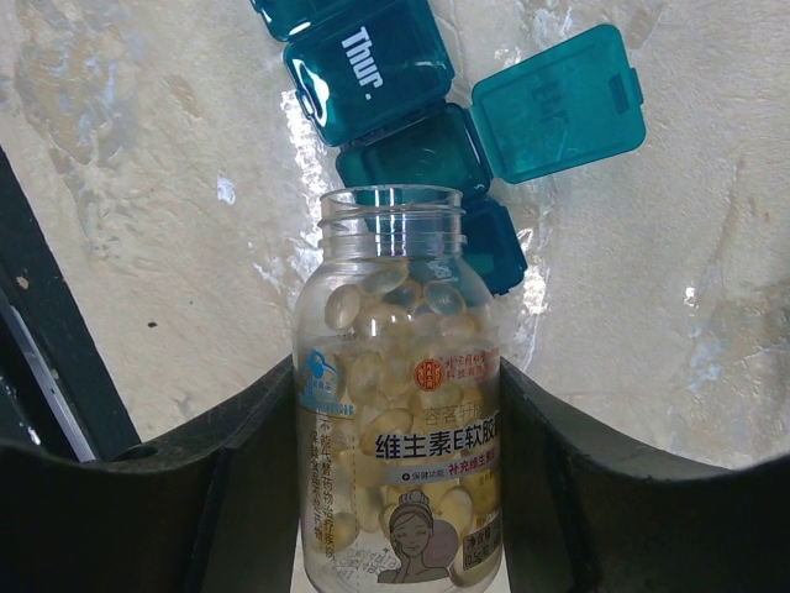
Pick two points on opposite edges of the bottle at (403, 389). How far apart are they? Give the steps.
True span ≈ 4.5 cm
Edge pixels: (298, 391), (498, 388)
Apparent span = √((498 − 298)² + (391 − 388)²) = 200 px
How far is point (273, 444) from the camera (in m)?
0.097
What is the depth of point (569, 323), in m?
0.174
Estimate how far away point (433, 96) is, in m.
0.127
